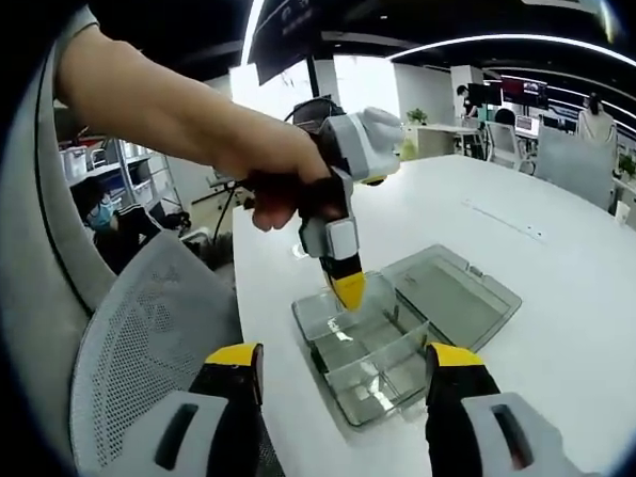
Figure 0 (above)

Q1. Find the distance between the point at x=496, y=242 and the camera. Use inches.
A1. Approximately 13.3in.

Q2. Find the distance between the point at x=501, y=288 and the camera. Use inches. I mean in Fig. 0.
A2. Approximately 8.1in.

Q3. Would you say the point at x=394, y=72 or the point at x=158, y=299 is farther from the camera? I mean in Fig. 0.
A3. The point at x=394, y=72.

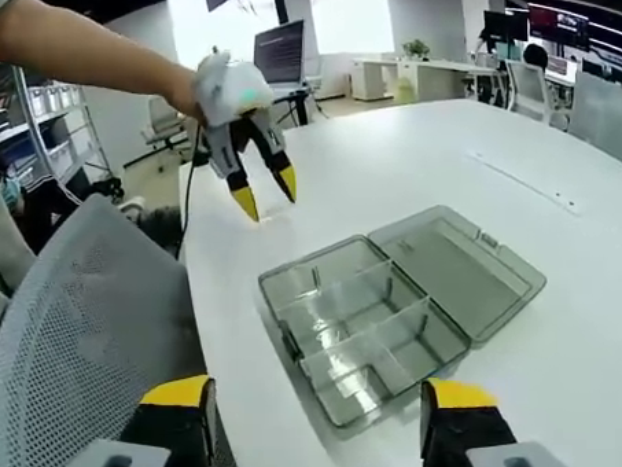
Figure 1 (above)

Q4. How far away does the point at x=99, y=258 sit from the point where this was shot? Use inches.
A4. Approximately 9.7in.

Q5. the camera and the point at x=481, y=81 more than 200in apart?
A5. No.

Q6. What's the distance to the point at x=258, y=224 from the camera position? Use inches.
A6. Approximately 17.1in.

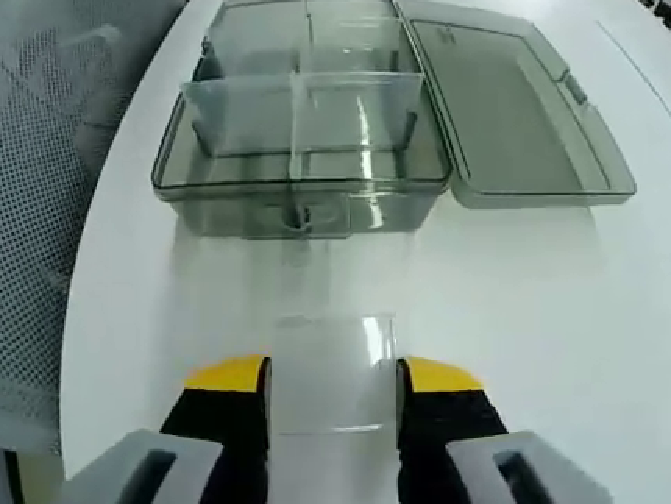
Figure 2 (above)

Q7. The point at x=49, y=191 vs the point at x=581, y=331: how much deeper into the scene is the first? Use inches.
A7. Approximately 1.0in.

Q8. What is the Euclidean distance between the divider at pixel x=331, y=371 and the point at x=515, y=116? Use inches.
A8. Approximately 7.1in.

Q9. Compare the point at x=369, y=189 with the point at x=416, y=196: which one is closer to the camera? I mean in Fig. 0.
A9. The point at x=416, y=196.

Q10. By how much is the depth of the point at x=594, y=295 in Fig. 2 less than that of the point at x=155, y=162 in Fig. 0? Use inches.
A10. 105.6in.

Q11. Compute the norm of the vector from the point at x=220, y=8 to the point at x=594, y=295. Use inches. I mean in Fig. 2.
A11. Approximately 11.4in.

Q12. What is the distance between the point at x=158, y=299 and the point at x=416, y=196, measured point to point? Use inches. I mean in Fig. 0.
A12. Approximately 25.0in.

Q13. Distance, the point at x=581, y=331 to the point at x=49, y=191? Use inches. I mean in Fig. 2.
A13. Approximately 13.3in.

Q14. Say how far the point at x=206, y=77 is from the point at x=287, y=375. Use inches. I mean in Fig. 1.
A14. Approximately 11.4in.

